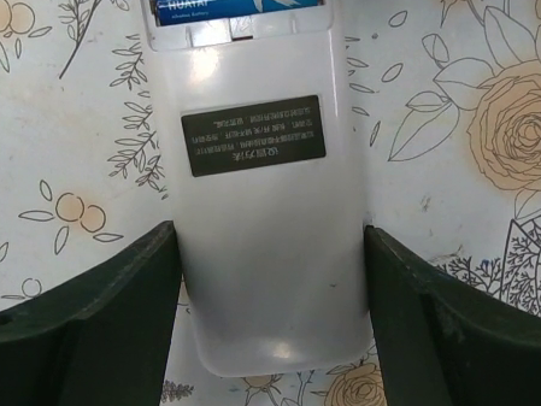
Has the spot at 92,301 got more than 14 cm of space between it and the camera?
no
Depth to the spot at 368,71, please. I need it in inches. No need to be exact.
Along the camera's viewing axis, the spot at 368,71 is 5 in out.
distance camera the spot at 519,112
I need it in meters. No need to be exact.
The spot at 519,112 has a depth from the camera of 0.14 m.
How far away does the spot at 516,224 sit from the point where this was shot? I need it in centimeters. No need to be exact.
The distance between the lens and the spot at 516,224 is 15 cm.
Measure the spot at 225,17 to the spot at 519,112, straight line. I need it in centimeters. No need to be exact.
The distance of the spot at 225,17 from the spot at 519,112 is about 9 cm.
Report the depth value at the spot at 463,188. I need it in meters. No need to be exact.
The distance from the camera to the spot at 463,188 is 0.15 m.
